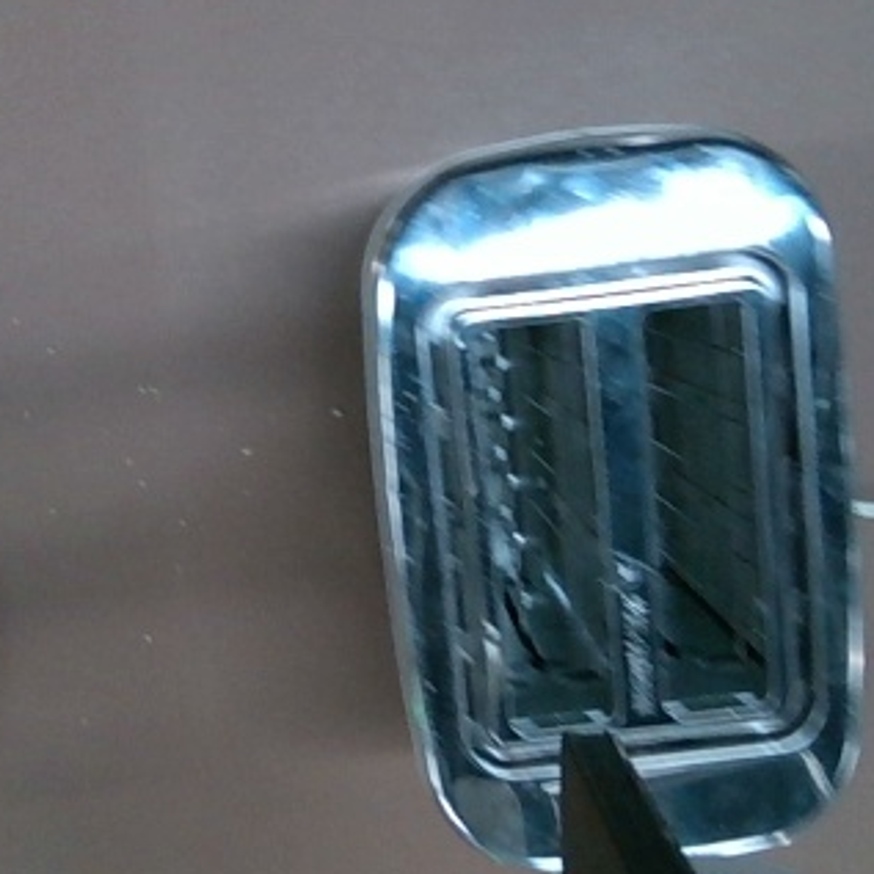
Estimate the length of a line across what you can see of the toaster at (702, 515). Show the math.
True size ≈ 23.1 cm
Opposite edges: (445, 169), (856, 722)
Size in the image = √((856 − 445)² + (722 − 169)²) = 689 px
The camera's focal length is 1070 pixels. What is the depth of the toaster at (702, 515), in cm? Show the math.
Distance = focal length × true size / size in the image = 1070 × 23.1 / 689 = 35.9 cm
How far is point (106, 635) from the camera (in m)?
0.55
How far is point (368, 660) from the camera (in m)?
0.54
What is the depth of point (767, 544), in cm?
35.4
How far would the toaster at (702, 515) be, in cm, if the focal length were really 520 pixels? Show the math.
Distance = focal length × true size / size in the image = 520 × 23.1 / 689 = 17.4 cm
